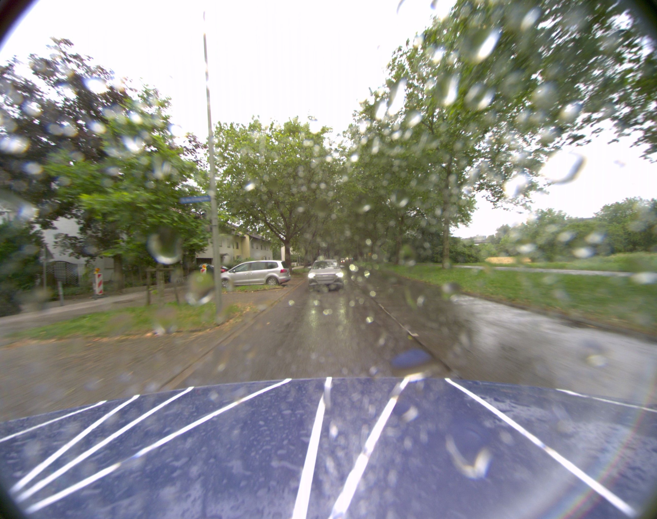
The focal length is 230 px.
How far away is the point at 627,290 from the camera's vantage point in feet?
23.2

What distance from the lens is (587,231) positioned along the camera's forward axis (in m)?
33.1

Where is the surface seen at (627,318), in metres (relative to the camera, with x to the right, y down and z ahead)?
(6.38, 1.21, 4.94)

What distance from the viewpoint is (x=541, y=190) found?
17.9 metres

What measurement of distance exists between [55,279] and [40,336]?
39.8 feet

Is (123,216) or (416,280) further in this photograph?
(416,280)

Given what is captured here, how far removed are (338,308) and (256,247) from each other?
4286 cm

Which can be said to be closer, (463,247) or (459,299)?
(459,299)

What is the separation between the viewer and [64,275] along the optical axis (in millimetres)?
15096

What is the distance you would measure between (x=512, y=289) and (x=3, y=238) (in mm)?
24135

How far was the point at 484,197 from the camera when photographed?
16836mm

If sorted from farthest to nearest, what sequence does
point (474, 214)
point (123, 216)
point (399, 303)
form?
point (474, 214) → point (399, 303) → point (123, 216)

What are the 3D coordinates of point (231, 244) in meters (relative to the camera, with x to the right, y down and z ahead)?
(-15.67, -2.76, 36.84)

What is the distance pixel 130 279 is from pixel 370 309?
15.5 m

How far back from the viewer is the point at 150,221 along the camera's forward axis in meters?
5.68

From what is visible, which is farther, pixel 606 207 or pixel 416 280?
pixel 606 207

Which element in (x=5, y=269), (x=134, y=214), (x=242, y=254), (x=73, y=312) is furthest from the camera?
(x=242, y=254)

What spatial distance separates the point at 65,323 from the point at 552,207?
87.9 meters

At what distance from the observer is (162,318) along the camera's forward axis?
20.6 feet

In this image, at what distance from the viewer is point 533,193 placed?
18.3m

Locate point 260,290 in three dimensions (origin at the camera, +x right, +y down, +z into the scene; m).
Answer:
(-3.75, 1.55, 12.57)

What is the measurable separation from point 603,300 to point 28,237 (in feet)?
82.4

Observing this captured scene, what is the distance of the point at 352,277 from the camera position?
20522mm
